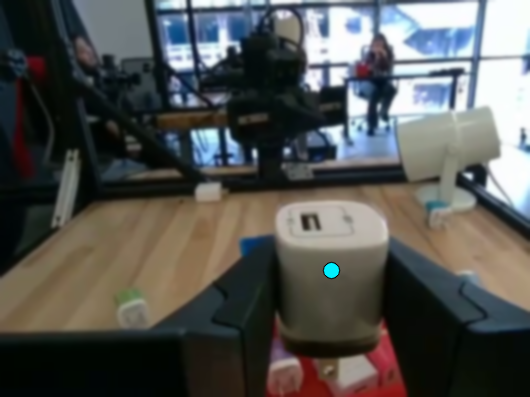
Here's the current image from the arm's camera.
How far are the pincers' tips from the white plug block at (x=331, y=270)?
2.0 cm
